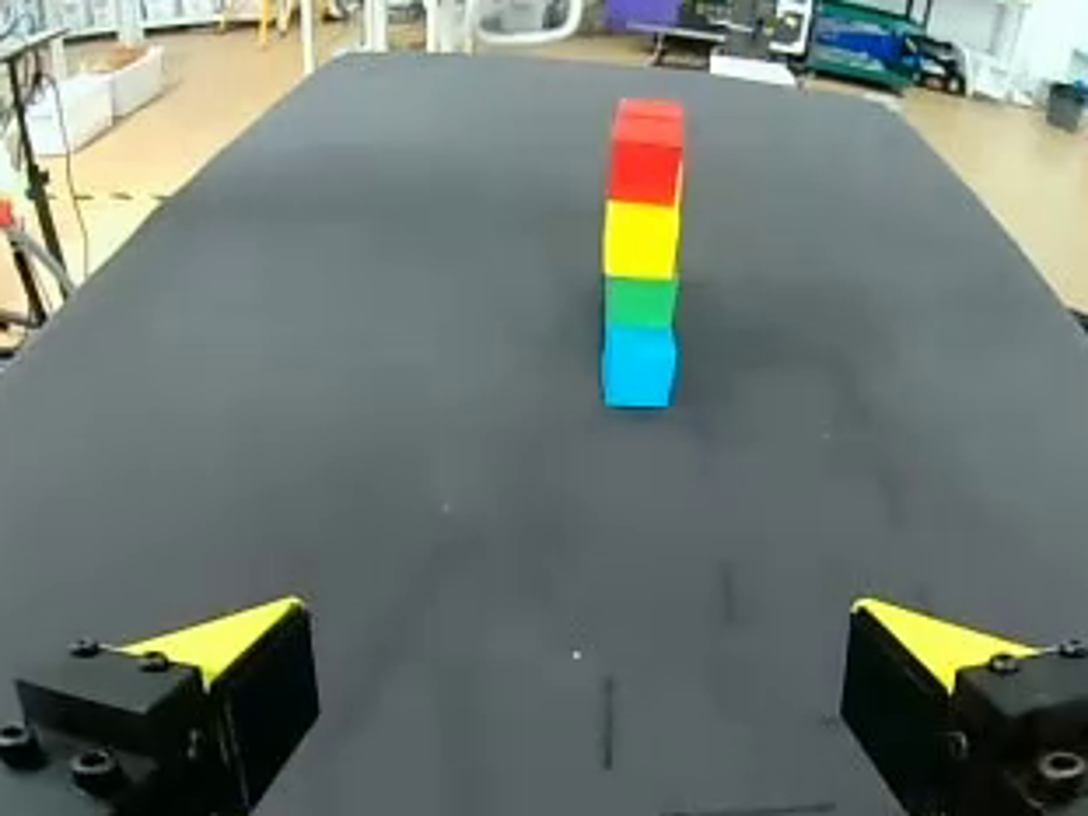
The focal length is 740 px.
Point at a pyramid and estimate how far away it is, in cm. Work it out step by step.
Location: (645, 250)
Opposite edges: (637, 408), (645, 100)
Size in the image = √((645 − 637)² + (408 − 100)²) = 308 px
Actual size ≈ 14.2 cm
Distance from the camera = focal length × actual size ÷ size in the image = 740 × 14.2 ÷ 308 = 34.1 cm
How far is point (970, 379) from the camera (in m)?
0.38
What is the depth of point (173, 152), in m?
2.55
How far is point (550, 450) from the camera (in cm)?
31.9
